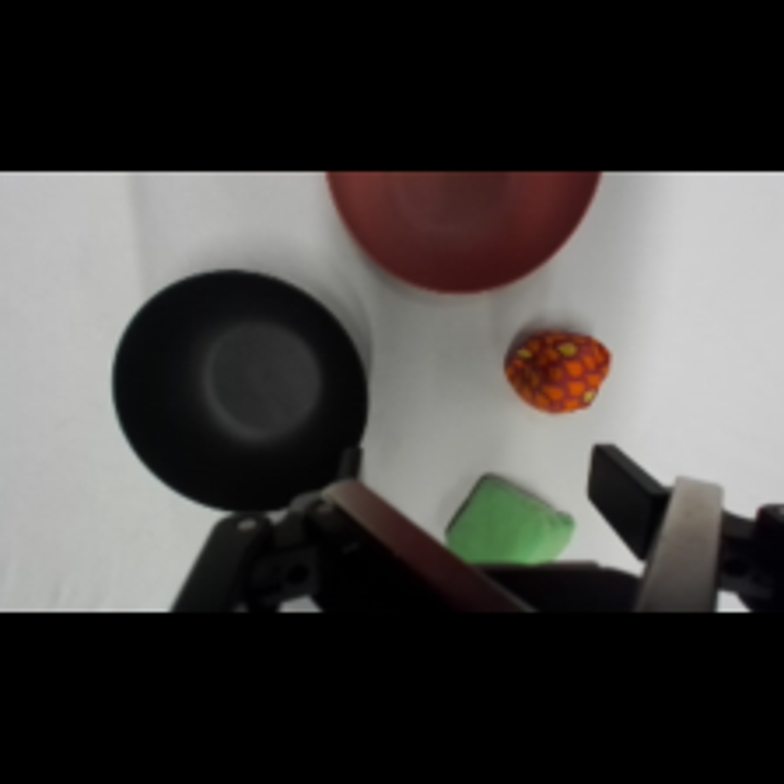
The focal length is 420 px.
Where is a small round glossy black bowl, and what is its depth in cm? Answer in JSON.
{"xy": [239, 386], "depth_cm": 35.0}
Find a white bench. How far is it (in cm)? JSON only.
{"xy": [71, 351], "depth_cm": 34.3}
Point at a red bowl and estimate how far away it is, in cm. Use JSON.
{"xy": [463, 225], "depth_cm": 32.2}
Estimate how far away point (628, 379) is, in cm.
35.7
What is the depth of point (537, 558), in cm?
35.0
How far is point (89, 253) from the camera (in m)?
0.326
